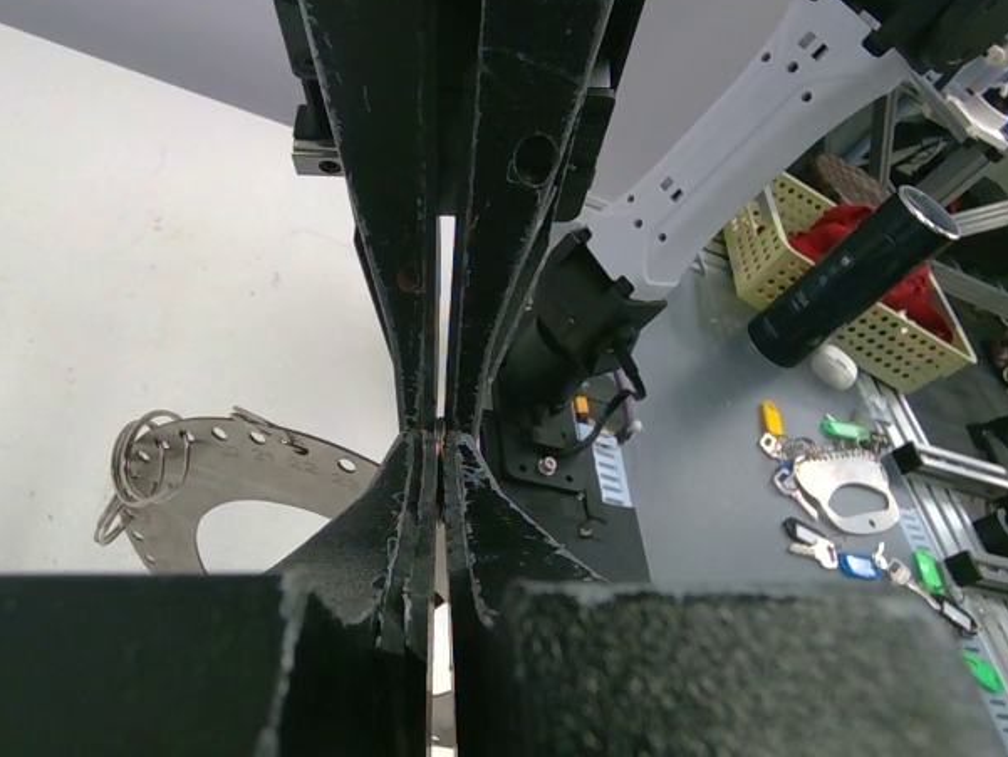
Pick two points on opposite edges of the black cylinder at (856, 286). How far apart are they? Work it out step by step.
True size ≈ 6.6 cm
Edges: (830, 253), (872, 305)
Apparent size = √((872 − 830)² + (305 − 253)²) = 67 px
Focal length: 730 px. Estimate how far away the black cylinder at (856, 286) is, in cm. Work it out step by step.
Distance from the camera = focal length × true size ÷ apparent size = 730 × 6.6 ÷ 67 = 71.9 cm
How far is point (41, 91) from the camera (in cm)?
56.6
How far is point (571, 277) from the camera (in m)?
0.519
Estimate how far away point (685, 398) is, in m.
0.681
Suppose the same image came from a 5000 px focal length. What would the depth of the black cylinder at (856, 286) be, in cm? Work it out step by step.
Distance from the camera = focal length × true size ÷ apparent size = 5000 × 6.6 ÷ 67 = 492.5 cm
